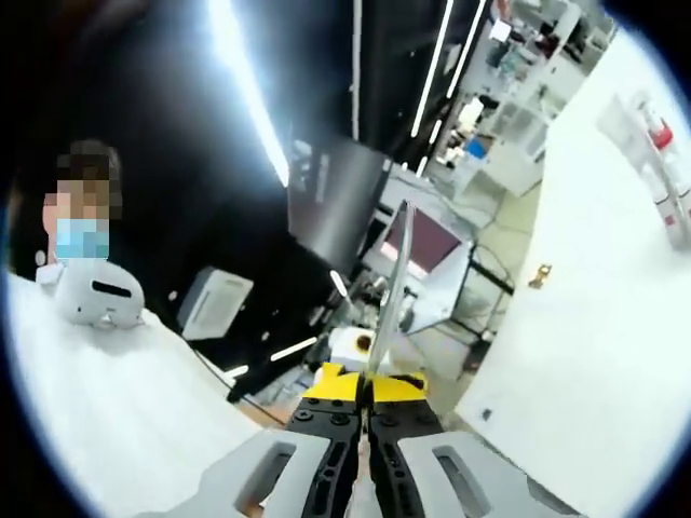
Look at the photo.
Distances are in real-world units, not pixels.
Calculate the distance from the spot at pixel (x=507, y=106) to the spot at pixel (x=444, y=316). Round it. Answer: 171cm
Where along the depth axis is the spot at pixel (x=519, y=281), counting from the camera? Round it. Answer: 47cm
I need to know: is the spot at pixel (x=507, y=106) over 50cm from the camera? (yes/no) Answer: Yes
